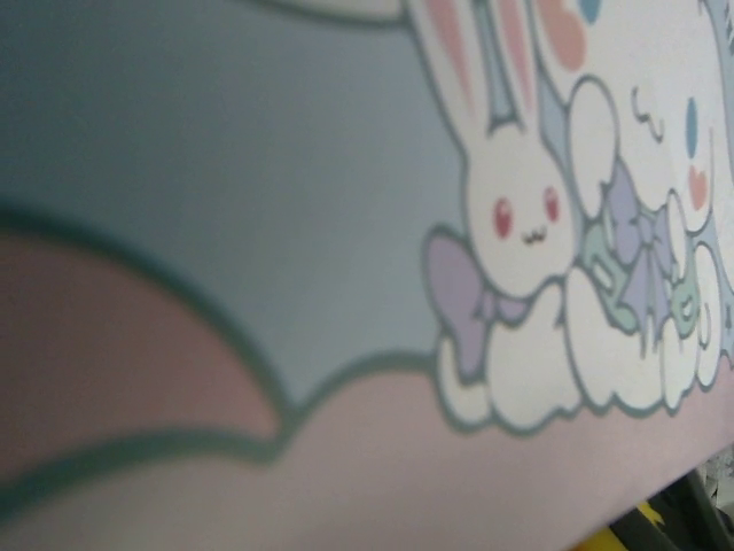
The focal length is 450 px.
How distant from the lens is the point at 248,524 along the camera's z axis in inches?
1.47

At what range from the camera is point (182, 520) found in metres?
0.035

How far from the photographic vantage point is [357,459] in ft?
0.143
